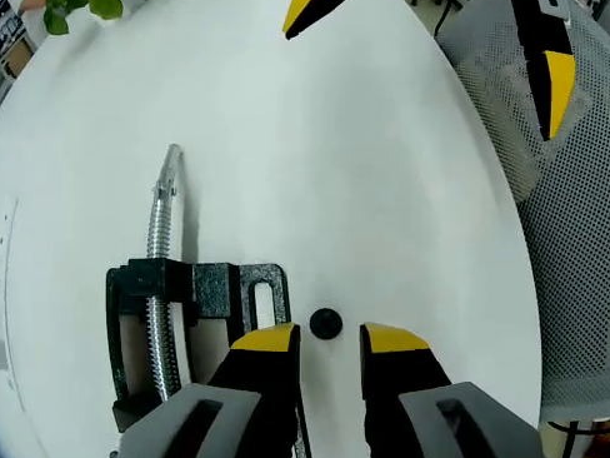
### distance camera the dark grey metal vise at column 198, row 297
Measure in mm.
131

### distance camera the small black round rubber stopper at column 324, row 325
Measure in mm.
144

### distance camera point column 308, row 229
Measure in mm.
164

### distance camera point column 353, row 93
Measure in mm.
198

